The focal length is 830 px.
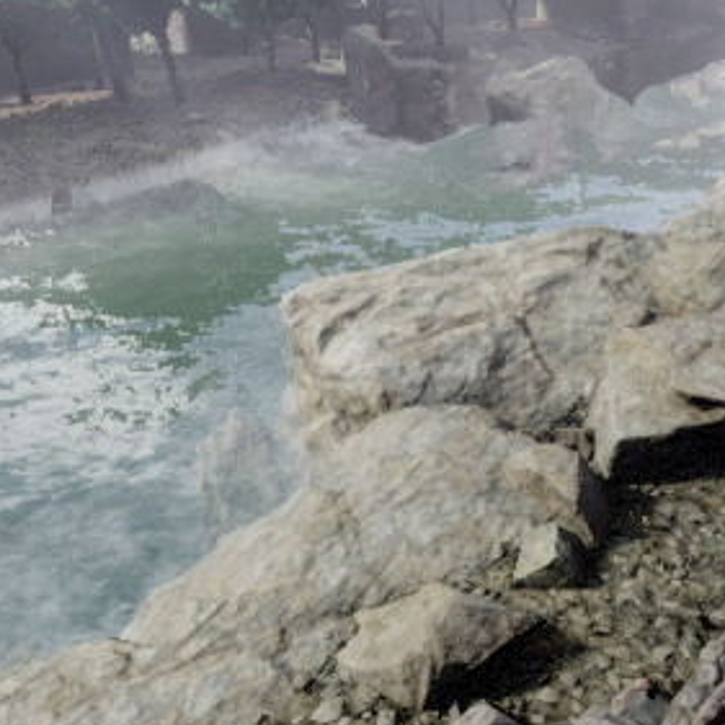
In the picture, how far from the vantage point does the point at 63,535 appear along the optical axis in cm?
1436

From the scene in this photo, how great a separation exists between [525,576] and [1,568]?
8.80 meters

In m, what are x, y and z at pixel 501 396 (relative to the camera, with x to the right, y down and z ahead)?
(2.15, 0.50, 12.51)

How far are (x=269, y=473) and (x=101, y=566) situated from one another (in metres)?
3.18

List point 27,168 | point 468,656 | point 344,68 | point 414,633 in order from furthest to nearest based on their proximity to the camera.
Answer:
point 344,68, point 27,168, point 414,633, point 468,656

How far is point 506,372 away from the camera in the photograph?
498 inches

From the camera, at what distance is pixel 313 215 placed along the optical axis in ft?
96.0

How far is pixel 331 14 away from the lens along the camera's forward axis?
6222cm

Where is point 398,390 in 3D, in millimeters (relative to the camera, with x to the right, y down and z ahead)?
(579, 416, 12512)

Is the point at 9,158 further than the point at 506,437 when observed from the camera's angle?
Yes

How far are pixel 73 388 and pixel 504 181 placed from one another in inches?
787

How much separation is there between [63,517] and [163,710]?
784 cm

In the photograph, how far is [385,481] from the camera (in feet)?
33.2

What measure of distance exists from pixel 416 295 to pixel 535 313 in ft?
6.58

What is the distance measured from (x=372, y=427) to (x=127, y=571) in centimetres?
515

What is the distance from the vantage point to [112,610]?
13.5 m

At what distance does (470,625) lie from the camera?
7.27 metres

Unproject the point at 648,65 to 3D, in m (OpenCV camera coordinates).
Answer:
(18.98, -19.60, 53.16)

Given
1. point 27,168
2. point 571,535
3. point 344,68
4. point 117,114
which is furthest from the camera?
point 344,68

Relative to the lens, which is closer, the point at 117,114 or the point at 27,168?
the point at 27,168

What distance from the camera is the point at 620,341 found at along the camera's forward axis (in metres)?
11.5

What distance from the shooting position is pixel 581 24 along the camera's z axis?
5909 cm
